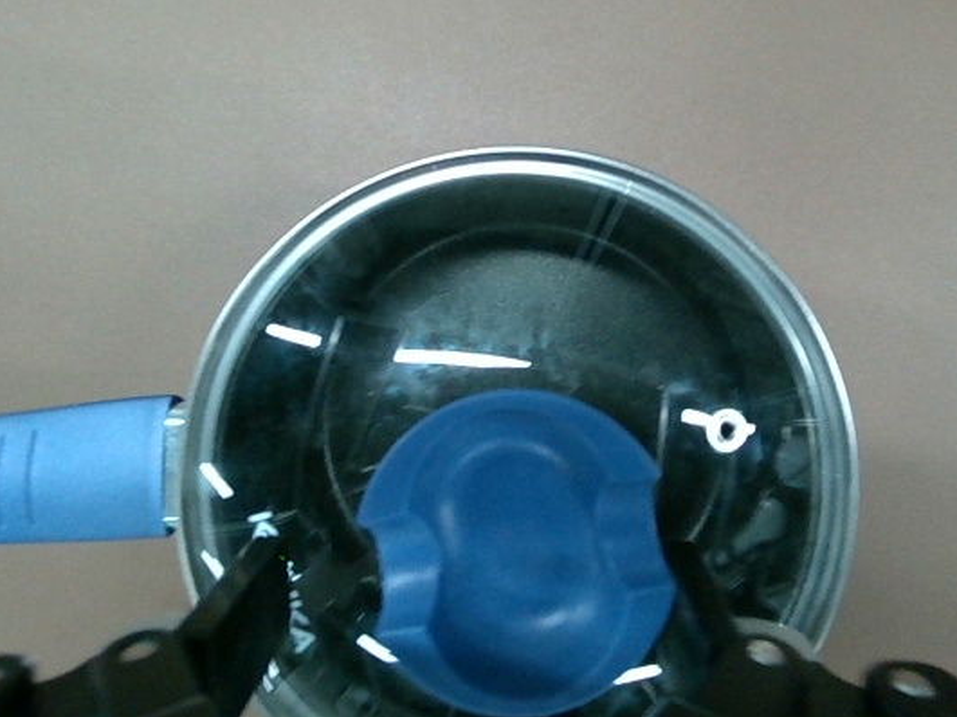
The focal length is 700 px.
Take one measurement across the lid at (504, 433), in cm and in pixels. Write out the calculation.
Real span ≈ 17.4 cm
Opposite edges: (190, 433), (851, 433)
Span in the image = 851 - 190 = 661 px
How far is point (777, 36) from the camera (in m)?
0.257
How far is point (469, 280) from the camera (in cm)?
22.9
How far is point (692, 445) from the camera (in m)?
0.222
